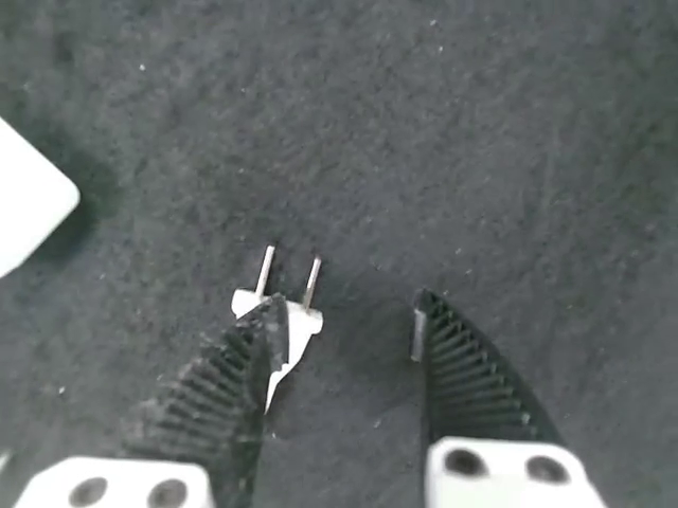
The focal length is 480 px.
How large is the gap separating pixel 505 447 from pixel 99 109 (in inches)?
4.20

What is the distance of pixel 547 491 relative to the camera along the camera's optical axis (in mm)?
72

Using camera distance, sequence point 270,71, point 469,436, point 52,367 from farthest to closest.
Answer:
point 52,367 > point 270,71 > point 469,436

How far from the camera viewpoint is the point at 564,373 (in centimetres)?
14.4

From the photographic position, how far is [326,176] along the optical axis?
117mm

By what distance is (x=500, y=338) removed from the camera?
0.14 metres

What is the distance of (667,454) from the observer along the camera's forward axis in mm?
160

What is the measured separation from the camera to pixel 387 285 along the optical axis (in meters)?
0.13

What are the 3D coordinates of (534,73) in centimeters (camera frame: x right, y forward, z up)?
(4.7, 11.3, 4.1)

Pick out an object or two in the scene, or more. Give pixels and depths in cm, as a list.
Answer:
- loose plug [299, 321]: 12.6 cm

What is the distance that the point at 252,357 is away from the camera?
0.342ft

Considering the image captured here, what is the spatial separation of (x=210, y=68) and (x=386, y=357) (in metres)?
0.09

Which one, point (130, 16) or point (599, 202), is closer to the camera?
point (130, 16)

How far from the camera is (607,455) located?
0.517 ft

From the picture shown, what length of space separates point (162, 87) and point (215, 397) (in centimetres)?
6.8

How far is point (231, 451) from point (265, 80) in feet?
0.25

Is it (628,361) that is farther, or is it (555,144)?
(628,361)

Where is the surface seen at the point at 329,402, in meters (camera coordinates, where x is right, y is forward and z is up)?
(-0.001, 0.140, -0.045)
